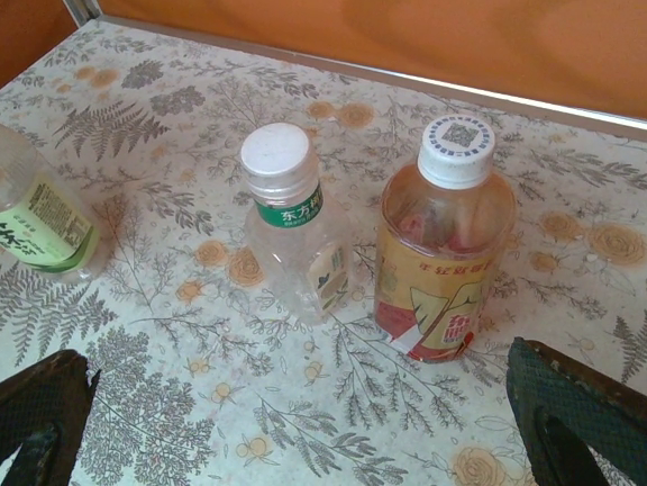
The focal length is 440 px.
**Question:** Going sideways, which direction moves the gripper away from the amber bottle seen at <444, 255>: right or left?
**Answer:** left

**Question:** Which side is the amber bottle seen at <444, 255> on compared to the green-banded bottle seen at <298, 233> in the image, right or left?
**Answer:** right

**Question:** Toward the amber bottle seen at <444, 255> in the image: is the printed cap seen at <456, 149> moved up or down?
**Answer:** down

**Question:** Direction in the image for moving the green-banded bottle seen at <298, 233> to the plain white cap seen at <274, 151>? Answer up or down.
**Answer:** up

